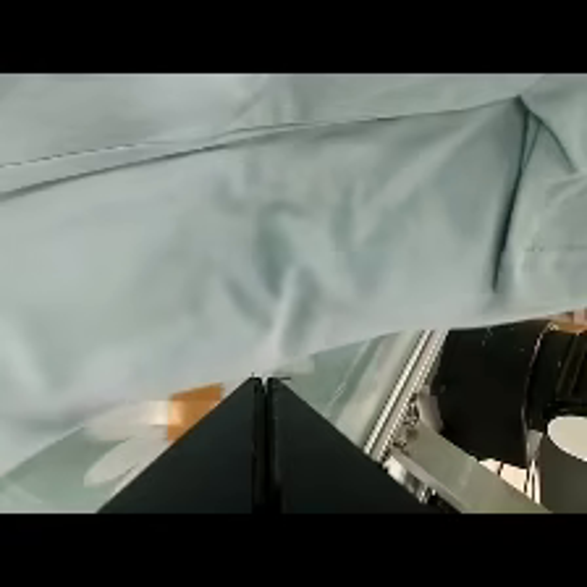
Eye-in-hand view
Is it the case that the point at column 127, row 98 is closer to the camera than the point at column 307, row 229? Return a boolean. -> True
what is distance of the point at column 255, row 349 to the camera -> Its depth is about 326 millimeters.
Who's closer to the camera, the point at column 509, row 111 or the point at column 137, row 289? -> The point at column 137, row 289 is closest.
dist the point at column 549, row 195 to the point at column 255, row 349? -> I get 251 millimeters.
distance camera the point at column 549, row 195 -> Roughly 439 millimeters.
